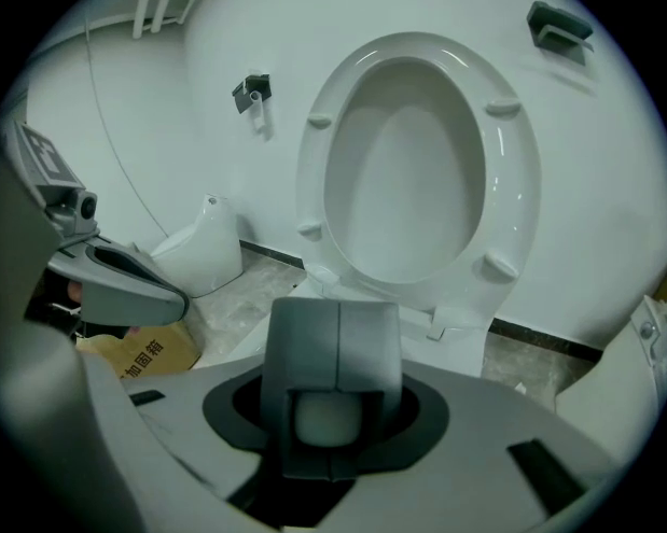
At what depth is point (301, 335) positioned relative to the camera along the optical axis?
0.207 ft

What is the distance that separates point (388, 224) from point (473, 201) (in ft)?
0.42

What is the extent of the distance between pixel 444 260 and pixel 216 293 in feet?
4.17

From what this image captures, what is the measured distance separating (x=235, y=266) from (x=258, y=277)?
0.19 metres

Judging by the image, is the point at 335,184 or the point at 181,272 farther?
the point at 181,272

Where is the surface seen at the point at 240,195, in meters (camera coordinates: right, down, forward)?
(-0.674, -0.521, 1.033)

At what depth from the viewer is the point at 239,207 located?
1.13 m

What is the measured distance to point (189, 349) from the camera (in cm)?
54.0

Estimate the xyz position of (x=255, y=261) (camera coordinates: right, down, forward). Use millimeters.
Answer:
(-639, -45, 1260)

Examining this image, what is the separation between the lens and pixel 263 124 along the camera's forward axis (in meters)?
0.56

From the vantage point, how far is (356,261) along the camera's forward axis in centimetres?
24.8

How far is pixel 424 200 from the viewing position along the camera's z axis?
21.2 centimetres

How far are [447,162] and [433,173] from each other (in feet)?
0.08

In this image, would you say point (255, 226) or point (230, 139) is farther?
point (255, 226)

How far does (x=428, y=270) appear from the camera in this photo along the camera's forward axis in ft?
0.69

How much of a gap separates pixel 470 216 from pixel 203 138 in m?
1.72

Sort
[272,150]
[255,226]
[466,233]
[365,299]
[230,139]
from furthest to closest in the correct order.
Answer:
[255,226], [230,139], [272,150], [365,299], [466,233]

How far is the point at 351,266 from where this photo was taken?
0.25 m

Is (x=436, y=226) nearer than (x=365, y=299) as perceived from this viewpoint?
Yes

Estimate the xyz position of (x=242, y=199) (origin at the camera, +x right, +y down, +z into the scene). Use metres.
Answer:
(-0.660, -0.491, 1.046)

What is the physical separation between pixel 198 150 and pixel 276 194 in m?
1.10

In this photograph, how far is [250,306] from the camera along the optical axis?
0.86 meters

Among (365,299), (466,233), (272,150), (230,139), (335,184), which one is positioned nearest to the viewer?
(466,233)
